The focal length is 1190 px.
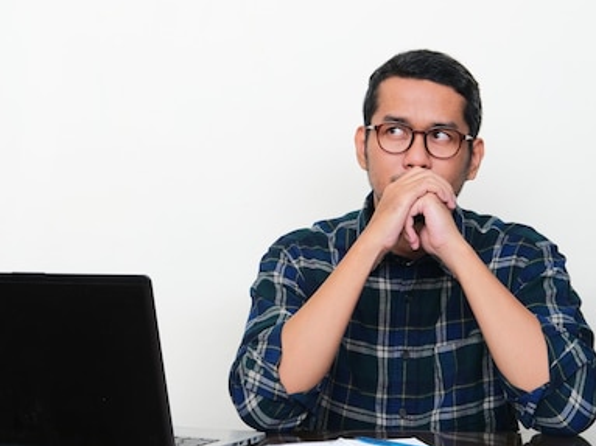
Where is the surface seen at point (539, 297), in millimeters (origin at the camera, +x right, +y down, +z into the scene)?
(425, 131, 2127)

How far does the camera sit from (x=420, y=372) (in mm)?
2198

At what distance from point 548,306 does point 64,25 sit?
1.41 m

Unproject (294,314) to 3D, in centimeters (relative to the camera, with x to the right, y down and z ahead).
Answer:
(-1, 16, 203)

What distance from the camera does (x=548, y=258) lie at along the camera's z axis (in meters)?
2.18

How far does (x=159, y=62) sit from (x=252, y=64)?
23 cm

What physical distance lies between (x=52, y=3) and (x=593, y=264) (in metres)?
1.45

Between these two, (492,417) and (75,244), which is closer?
(492,417)

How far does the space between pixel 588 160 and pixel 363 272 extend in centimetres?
108

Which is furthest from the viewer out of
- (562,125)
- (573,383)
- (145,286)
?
(562,125)

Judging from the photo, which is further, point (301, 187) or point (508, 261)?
point (301, 187)

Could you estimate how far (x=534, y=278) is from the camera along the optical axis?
7.07 feet

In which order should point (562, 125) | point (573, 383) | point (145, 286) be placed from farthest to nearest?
point (562, 125)
point (573, 383)
point (145, 286)

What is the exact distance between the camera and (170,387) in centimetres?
290

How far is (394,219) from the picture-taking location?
80.0 inches

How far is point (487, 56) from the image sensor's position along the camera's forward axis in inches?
112

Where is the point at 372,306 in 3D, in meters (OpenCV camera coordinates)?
(0.14, 0.16, 2.24)

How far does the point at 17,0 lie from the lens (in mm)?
2862

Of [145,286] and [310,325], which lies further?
[310,325]

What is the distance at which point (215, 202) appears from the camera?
287 centimetres

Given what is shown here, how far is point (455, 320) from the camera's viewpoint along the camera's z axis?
2225 mm

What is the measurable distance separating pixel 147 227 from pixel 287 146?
393mm

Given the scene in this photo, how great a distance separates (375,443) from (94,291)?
1.47 ft
